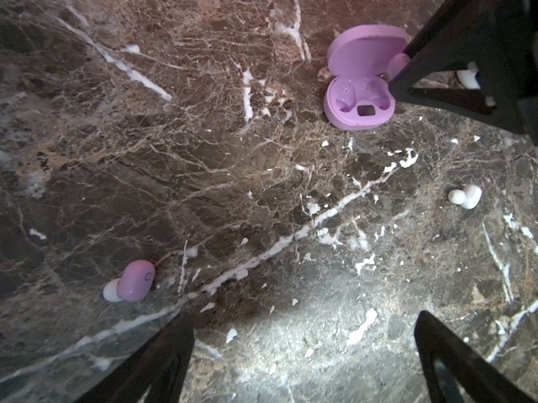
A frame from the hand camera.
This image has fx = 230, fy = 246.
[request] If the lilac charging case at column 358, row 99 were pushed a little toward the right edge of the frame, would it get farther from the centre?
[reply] yes
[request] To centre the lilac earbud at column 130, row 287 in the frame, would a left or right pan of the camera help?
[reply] left
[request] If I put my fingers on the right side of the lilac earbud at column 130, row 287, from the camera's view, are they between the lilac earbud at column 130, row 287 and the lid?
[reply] yes
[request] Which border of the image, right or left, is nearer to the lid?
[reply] right
